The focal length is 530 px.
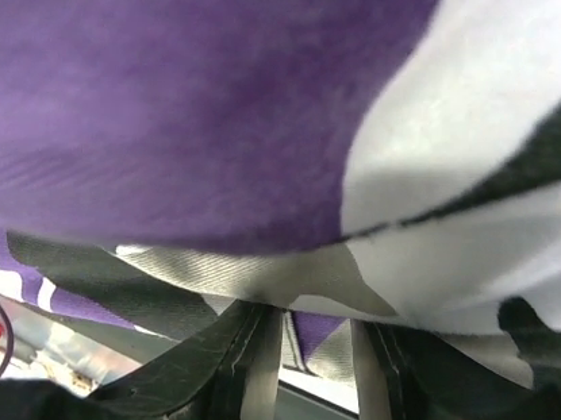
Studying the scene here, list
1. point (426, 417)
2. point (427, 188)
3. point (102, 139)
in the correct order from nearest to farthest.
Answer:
point (426, 417), point (427, 188), point (102, 139)

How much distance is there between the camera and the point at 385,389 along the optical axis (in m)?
0.080

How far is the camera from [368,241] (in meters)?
0.098

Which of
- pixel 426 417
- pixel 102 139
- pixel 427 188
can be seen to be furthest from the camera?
pixel 102 139

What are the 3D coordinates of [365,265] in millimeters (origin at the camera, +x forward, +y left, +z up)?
(104, -17, -11)

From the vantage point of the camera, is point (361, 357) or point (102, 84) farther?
point (361, 357)

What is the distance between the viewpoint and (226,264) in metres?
0.124

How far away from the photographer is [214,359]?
0.088 metres

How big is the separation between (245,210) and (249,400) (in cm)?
3.6

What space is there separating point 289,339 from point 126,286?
0.056 m

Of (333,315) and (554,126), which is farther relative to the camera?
(333,315)

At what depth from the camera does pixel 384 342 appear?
0.312ft

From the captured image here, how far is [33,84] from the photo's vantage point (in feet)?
0.346

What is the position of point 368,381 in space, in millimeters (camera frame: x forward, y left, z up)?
(108, -18, -35)

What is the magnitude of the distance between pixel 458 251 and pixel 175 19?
0.196ft

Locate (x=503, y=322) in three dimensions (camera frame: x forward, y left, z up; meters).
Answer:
(0.099, -0.043, -0.022)

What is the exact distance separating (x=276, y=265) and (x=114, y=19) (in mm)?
57

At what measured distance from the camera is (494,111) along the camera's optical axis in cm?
7.1

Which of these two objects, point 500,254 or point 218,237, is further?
point 218,237

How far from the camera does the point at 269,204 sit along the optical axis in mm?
102

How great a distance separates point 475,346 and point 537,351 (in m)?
0.012

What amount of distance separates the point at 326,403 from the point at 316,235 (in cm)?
24.0

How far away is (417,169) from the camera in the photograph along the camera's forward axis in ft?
0.268
